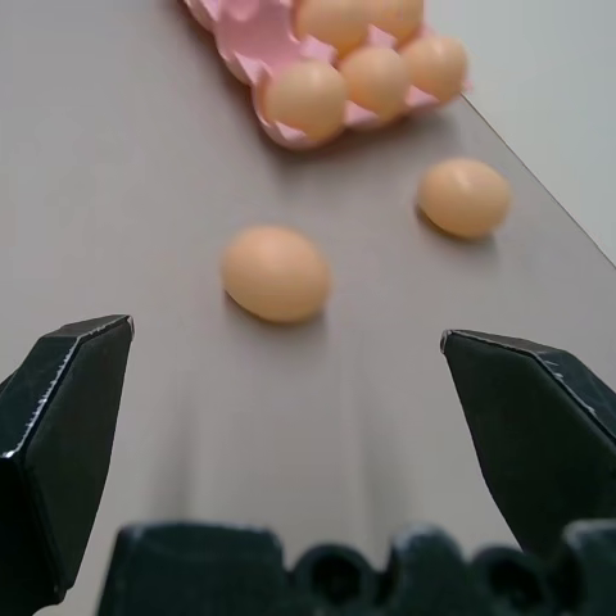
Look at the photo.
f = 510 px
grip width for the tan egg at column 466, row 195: 4.6 cm
